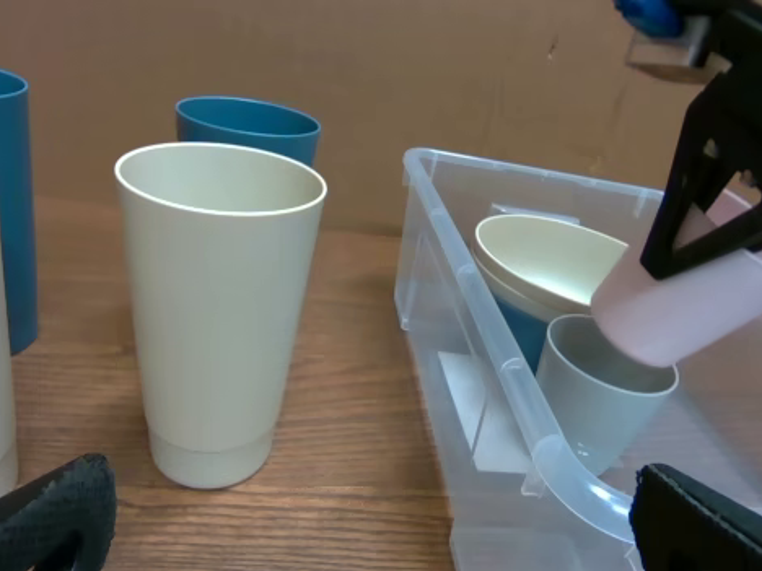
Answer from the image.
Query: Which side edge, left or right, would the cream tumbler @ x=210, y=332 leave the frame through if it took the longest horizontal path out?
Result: Right.
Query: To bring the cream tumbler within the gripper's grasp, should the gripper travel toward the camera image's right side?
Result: No.
